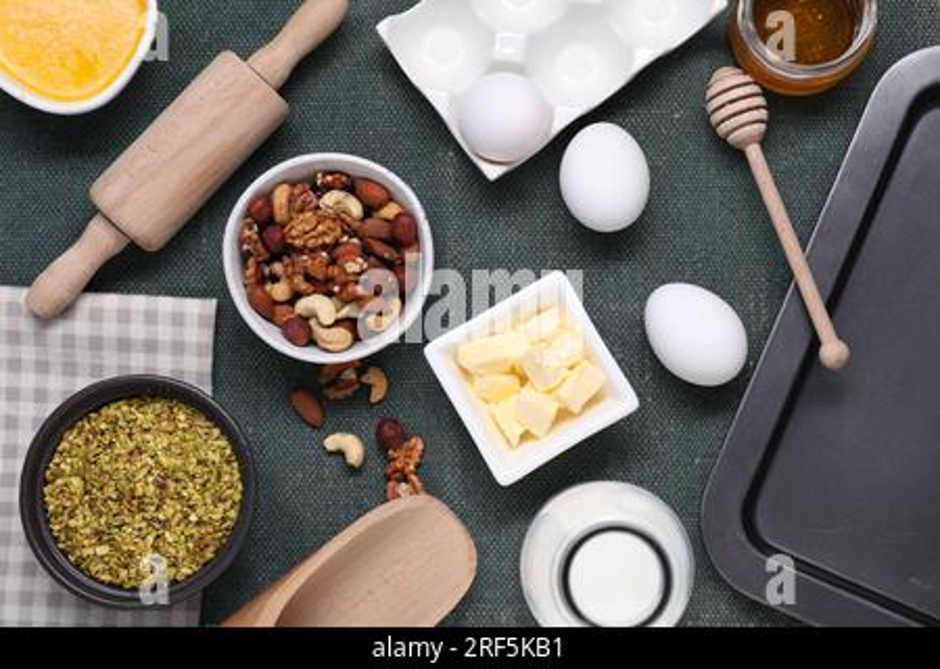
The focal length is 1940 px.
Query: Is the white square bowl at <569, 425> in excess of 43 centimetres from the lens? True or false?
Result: True.
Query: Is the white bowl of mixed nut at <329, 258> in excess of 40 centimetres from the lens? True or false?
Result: True.
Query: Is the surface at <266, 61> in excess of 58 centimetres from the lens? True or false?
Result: True.
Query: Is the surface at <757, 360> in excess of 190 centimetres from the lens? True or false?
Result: False.
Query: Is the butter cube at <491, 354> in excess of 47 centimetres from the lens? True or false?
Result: True.
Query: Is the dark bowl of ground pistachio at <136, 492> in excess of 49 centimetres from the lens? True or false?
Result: True.
